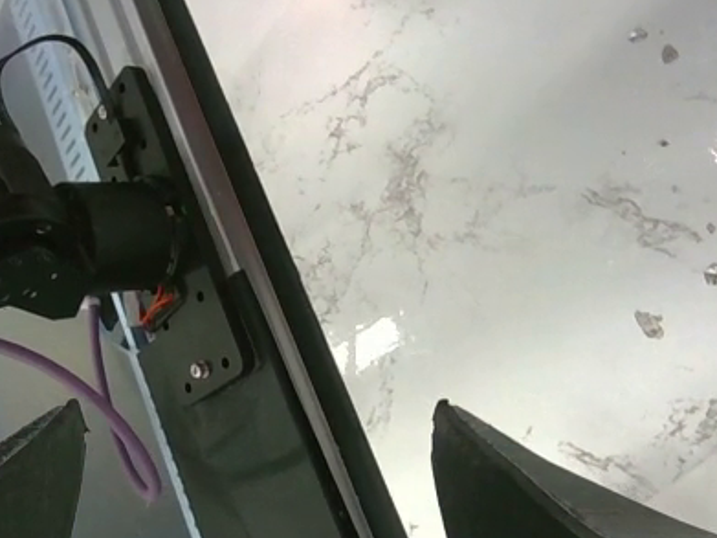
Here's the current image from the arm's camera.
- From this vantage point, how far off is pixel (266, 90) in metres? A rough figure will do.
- Around 0.36 meters.
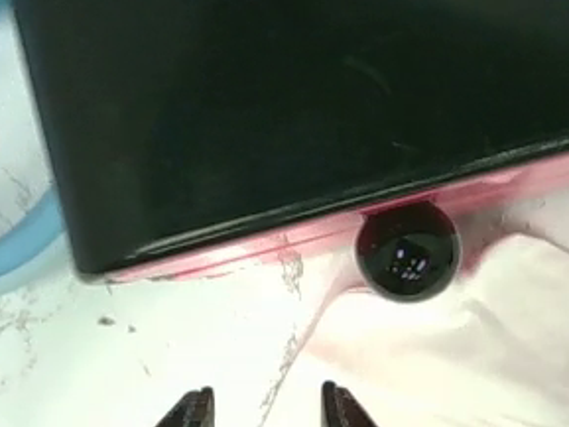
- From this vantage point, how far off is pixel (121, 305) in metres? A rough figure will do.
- Around 0.40 meters.
